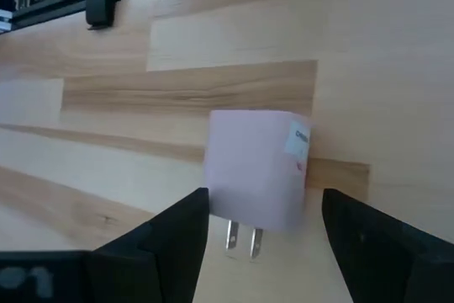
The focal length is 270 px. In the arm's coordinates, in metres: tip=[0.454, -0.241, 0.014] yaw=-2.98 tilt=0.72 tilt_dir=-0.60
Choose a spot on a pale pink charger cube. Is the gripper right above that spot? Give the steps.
Pale pink charger cube: at (255, 176)
Spot straight below the gripper: (269, 201)
Error right in the picture ≈ 0.002 m
Error up in the picture ≈ 0.010 m
Picture right, in the arm's axes = (cos(yaw), sin(yaw)) = (cos(-2.98), sin(-2.98)) = (-0.987, -0.161)
Picture up, in the arm's axes = (-sin(yaw), cos(yaw)) = (0.161, -0.987)
Move = error right · picture right + error up · picture up = 0.002 · (-0.987, -0.161) + 0.010 · (0.161, -0.987) = (0.000, -0.010) m
Target = tip + move = (0.454, -0.241) + (0.000, -0.010) = (0.454, -0.251) m
Distance to move = √(0.000² + (-0.010)²) = 0.010 m
Lined up (within 0.02 m)? 0.010 < 0.02, so yes
